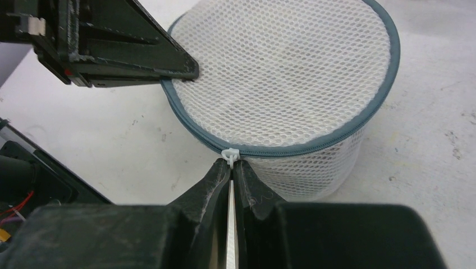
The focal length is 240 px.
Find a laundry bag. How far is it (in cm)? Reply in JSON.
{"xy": [296, 57], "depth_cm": 16.8}
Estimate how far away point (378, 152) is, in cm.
25.5
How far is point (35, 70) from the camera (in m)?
0.490
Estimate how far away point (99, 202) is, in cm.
33.1
